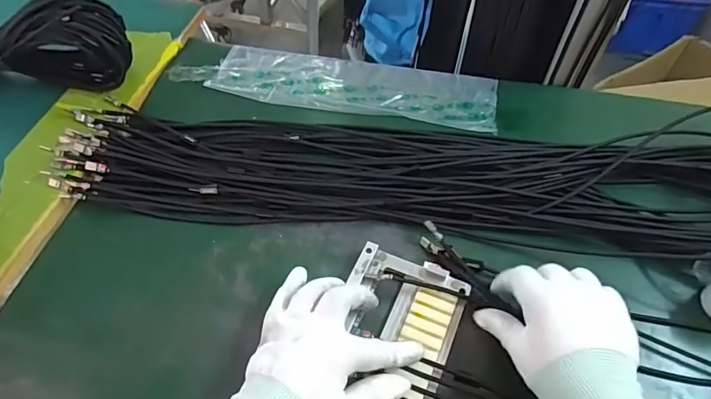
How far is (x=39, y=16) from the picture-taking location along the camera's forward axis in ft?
1.607

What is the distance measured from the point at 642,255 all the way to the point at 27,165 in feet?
1.957

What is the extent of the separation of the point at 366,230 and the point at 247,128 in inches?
7.34

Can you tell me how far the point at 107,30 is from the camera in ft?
1.659

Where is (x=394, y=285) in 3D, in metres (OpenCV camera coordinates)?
(0.034, 0.077, 0.426)

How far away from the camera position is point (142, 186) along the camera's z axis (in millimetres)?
469

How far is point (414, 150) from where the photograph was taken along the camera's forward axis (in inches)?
20.25

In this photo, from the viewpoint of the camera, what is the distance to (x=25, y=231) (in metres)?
0.426

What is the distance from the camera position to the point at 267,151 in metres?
0.509

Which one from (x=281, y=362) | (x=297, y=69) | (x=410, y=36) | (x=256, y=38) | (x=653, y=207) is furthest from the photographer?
(x=256, y=38)

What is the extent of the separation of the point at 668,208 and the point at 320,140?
354 mm

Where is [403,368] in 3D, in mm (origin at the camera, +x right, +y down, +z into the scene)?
(37, 133, 370)

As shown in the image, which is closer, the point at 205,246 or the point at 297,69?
the point at 205,246

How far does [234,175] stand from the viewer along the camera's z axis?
47.9 centimetres

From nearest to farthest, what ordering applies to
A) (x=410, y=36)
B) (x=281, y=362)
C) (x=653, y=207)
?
(x=281, y=362), (x=653, y=207), (x=410, y=36)

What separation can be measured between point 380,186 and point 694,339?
29.8 cm

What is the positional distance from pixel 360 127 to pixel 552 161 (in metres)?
0.202

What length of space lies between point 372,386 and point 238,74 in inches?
16.79

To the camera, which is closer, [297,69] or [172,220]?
[172,220]

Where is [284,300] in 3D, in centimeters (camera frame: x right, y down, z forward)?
(-5.7, 8.0, 37.3)

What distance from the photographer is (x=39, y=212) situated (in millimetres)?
438

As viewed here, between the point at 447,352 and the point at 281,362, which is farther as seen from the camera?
the point at 447,352

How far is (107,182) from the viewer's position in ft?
1.544
